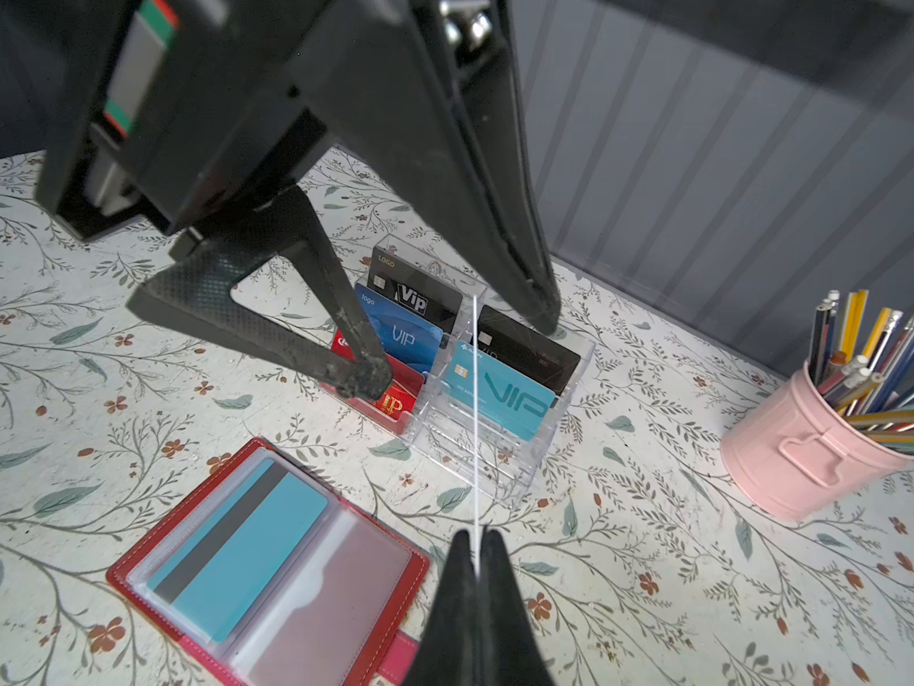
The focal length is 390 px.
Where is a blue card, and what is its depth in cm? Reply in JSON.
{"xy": [220, 568], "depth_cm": 22.9}
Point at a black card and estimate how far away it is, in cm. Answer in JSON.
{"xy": [508, 340], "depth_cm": 31.5}
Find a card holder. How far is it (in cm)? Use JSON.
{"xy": [266, 574], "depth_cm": 23.4}
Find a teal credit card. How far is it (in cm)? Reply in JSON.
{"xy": [517, 400], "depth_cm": 31.2}
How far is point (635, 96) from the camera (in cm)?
45.7
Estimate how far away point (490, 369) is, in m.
0.31
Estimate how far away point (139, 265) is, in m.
0.38
